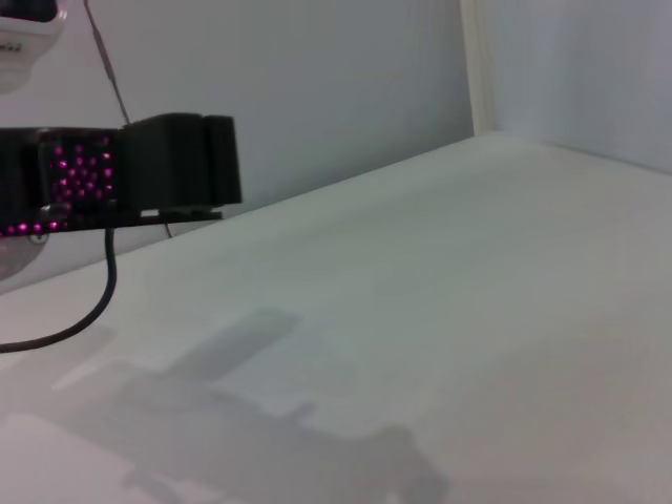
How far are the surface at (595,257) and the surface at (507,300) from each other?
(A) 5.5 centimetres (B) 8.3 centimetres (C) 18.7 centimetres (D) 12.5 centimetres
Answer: (B)
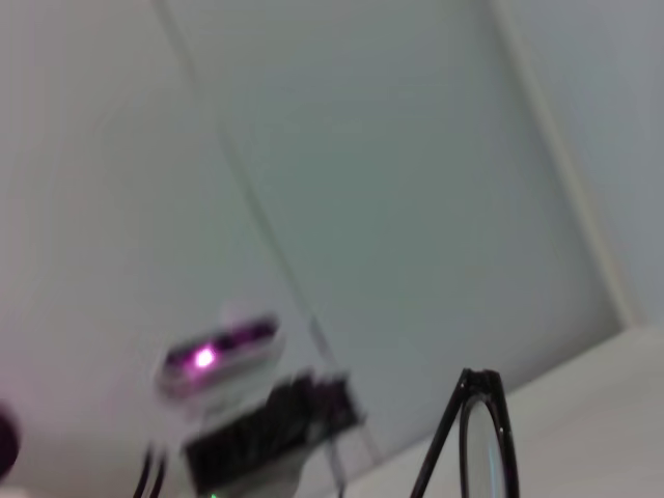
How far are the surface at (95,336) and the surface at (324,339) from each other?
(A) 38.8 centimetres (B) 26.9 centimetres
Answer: (B)
